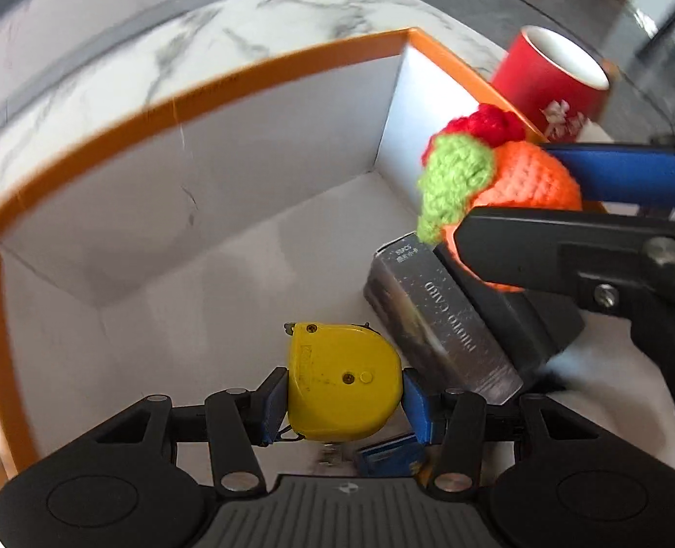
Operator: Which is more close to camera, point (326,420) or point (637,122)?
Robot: Point (326,420)
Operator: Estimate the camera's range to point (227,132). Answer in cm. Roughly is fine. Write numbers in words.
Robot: Fourteen centimetres
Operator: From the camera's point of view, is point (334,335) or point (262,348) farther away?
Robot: Point (262,348)
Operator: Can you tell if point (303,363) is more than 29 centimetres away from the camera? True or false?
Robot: False
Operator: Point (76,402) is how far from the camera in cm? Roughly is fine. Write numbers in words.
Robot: Fourteen centimetres
